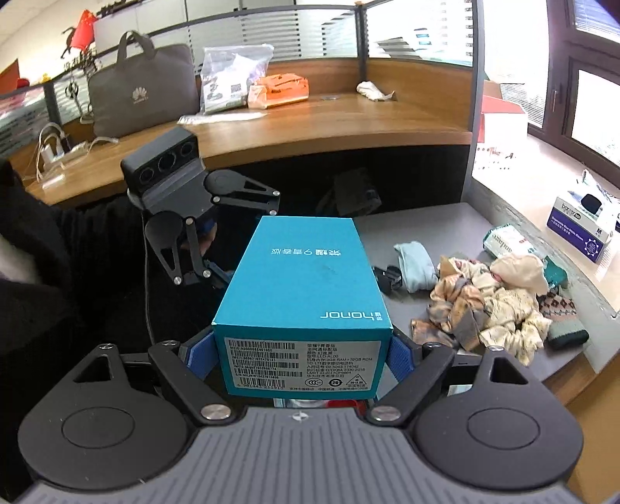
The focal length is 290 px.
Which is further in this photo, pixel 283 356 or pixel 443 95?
pixel 443 95

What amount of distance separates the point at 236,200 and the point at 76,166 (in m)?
0.642

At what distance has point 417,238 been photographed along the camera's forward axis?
47.0 centimetres

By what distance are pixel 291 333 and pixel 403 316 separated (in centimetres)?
27.2

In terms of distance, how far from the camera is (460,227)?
0.486m

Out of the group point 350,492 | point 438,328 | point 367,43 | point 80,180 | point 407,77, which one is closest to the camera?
point 350,492

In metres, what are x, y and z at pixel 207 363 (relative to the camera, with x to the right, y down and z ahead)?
(-0.037, 0.041, 0.104)

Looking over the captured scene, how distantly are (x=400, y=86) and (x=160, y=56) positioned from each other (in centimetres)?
75.1

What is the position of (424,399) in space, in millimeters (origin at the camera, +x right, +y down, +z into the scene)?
(31, 35, 62)

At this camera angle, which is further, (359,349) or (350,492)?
(359,349)

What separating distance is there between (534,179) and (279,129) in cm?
64.7

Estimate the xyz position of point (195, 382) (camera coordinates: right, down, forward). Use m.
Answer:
(-0.028, 0.033, 0.069)

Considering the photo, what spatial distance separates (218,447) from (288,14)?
43.23 inches

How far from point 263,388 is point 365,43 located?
1080mm

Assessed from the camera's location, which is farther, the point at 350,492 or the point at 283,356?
the point at 283,356

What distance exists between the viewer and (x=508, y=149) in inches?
19.72

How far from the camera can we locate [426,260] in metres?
0.385

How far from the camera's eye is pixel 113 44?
0.637 m

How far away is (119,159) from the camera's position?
1.689 ft

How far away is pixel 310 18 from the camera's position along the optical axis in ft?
2.420

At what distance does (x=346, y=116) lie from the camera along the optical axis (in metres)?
0.554

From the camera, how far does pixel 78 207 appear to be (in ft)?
1.353

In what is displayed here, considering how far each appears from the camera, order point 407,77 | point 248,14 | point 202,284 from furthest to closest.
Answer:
point 248,14 → point 407,77 → point 202,284
